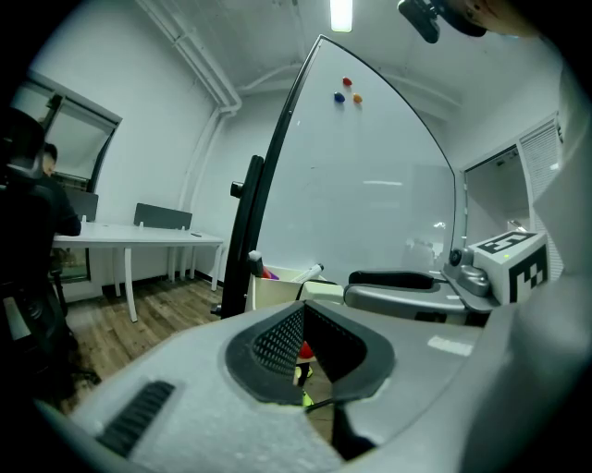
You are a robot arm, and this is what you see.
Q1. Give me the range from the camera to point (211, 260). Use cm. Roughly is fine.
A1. Roughly 189 cm.

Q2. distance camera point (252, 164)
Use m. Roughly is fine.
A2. Maybe 0.19 m.

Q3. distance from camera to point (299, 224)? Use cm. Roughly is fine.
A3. 24 cm.

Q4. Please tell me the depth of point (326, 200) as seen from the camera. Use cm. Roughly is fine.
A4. Somewhere near 25 cm.

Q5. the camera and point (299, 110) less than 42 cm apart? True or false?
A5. True.

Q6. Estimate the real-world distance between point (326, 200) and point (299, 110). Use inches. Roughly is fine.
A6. I'd say 7 in.

